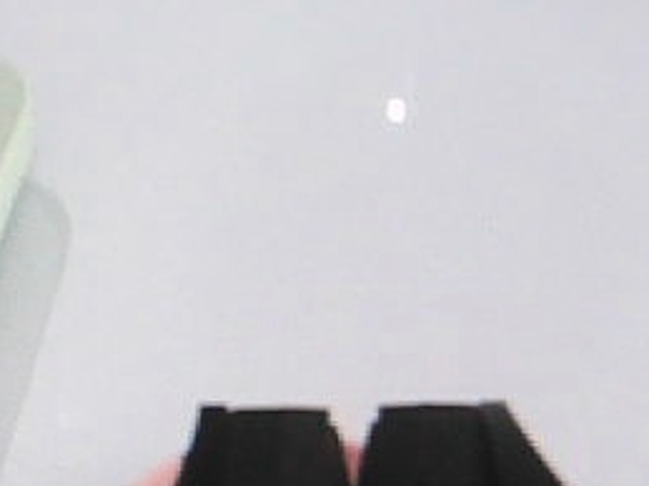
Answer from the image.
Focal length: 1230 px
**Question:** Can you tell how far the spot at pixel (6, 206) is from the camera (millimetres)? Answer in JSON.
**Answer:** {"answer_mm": 546}

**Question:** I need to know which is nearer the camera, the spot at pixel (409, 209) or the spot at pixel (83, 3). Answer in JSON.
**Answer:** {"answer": "spot at pixel (409, 209)"}

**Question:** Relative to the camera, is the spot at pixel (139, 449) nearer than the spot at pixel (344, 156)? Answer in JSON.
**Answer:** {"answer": true}

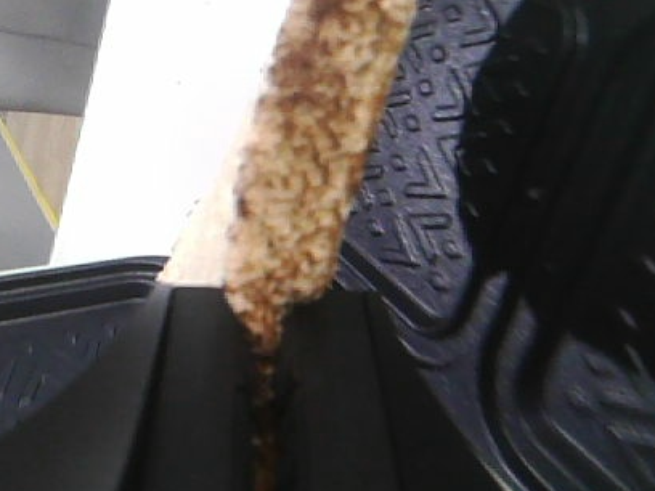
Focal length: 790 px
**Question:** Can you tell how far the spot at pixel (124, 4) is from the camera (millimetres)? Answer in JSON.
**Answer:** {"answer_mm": 586}

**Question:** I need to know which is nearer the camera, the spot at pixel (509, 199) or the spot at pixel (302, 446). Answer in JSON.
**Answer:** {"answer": "spot at pixel (302, 446)"}

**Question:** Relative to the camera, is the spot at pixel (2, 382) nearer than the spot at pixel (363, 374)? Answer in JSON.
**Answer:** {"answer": false}

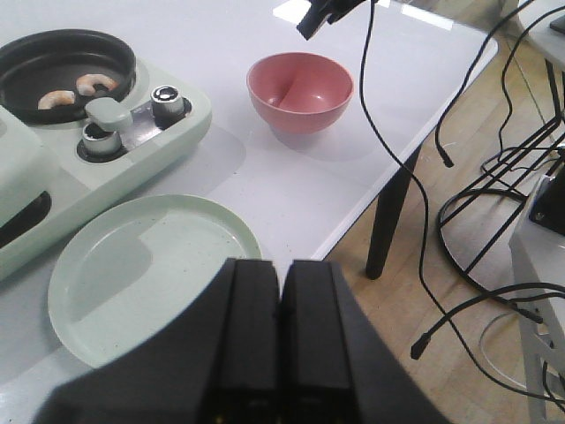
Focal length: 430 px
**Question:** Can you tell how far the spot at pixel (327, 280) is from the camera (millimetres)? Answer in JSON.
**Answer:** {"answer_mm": 104}

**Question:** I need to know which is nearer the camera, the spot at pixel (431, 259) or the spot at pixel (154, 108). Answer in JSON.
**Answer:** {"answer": "spot at pixel (154, 108)"}

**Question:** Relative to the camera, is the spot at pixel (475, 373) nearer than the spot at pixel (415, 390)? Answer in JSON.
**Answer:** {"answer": false}

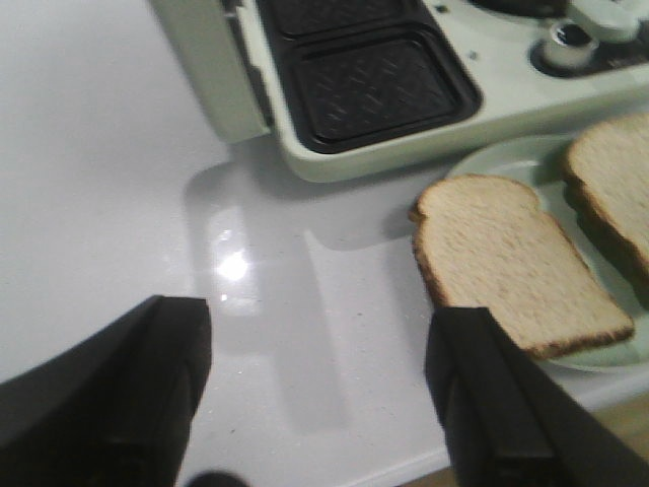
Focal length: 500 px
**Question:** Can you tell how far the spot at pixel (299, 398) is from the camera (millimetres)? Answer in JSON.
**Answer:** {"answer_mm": 303}

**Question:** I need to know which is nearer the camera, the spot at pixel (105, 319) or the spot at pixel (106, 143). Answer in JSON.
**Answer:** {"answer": "spot at pixel (105, 319)"}

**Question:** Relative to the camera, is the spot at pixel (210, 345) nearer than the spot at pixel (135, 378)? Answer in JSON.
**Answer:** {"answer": false}

